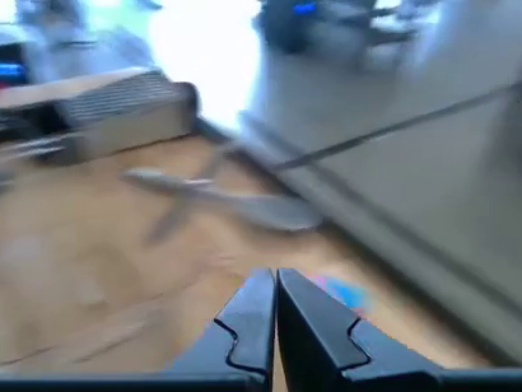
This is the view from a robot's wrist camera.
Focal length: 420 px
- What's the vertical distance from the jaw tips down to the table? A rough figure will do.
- The fingertips are 256 mm off the table.
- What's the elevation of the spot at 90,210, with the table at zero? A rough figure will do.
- The spot at 90,210 is 0 mm above the table.
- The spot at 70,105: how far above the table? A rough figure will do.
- The spot at 70,105 is 59 mm above the table.
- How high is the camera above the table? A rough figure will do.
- The camera is 340 mm above the table.
